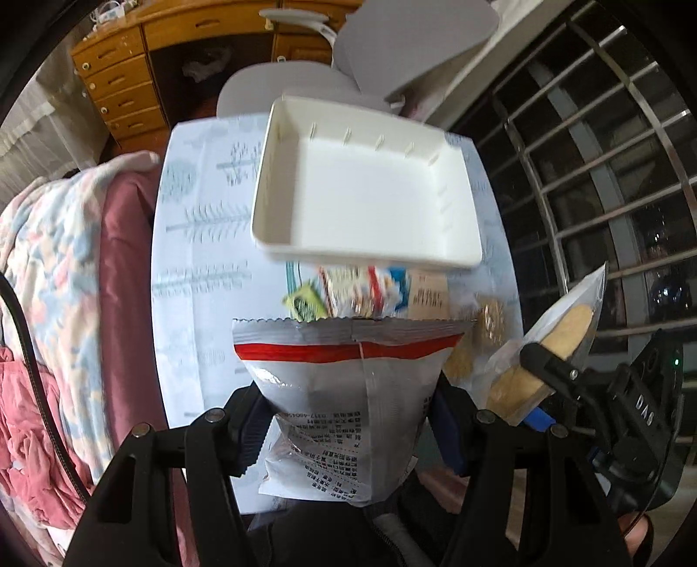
Looking through the camera, the counter at column 196, row 244 is about 34.8 cm away.
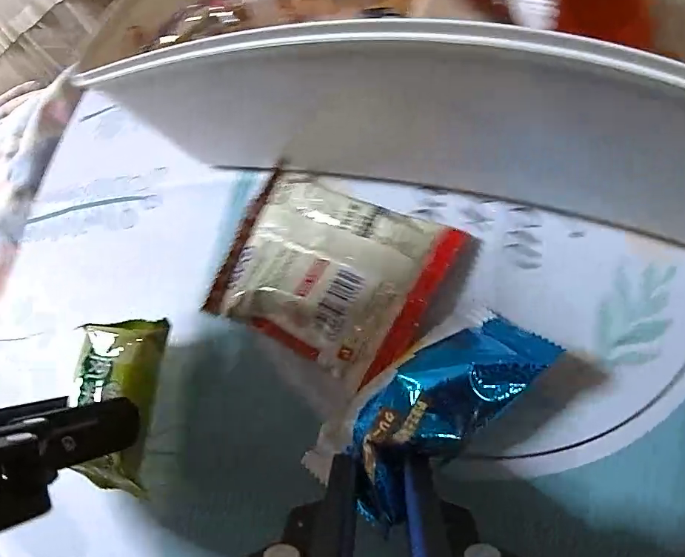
Looking through the camera, the white bin at column 524, row 90 is about 10.7 cm away.
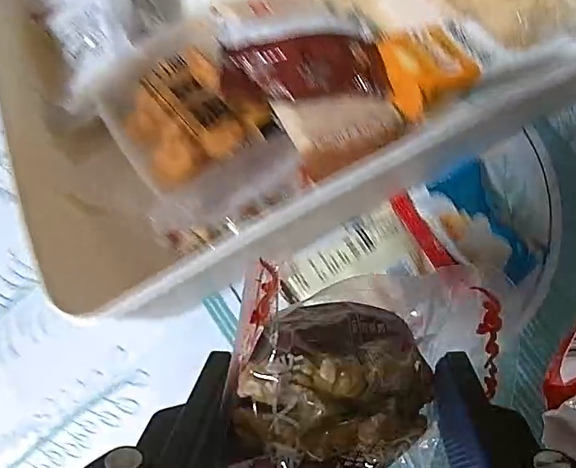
Looking through the camera, the blue-and-white pack at column 483, row 232 is about 24.8 cm away.
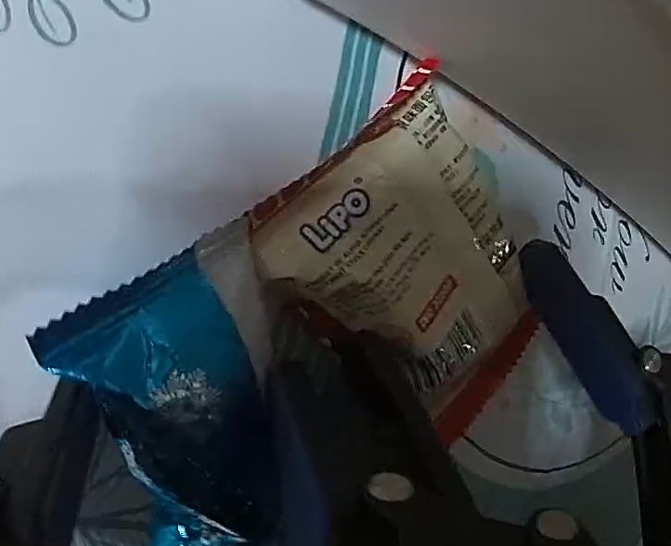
Looking through the camera, point column 194, row 66 is about 12.2 cm away.
